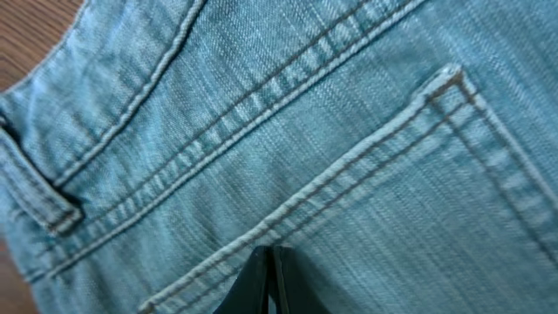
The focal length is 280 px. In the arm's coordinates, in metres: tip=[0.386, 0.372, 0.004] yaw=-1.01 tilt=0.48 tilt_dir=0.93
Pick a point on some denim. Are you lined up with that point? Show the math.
Denim: at (330, 127)
Spot straight below the gripper: (277, 257)
Gap right in the image ≈ 0.018 m
Gap up in the image ≈ 0.043 m
Image right, in the arm's axes = (cos(yaw), sin(yaw)) = (cos(-1.01), sin(-1.01)) = (0.532, -0.847)
Image up, in the arm's axes = (-sin(yaw), cos(yaw)) = (0.847, 0.532)
Move = gap right × image right + gap up × image up = 0.018 × (0.532, -0.847) + 0.043 × (0.847, 0.532) = (0.046, 0.008) m
Goal = tip + move = (0.386, 0.372) + (0.046, 0.008) = (0.432, 0.380) m
Length of the move = √(0.046² + 0.008²) = 0.047 m
Lined up (within 0.02 m)? 0.047 ≥ 0.02, so no
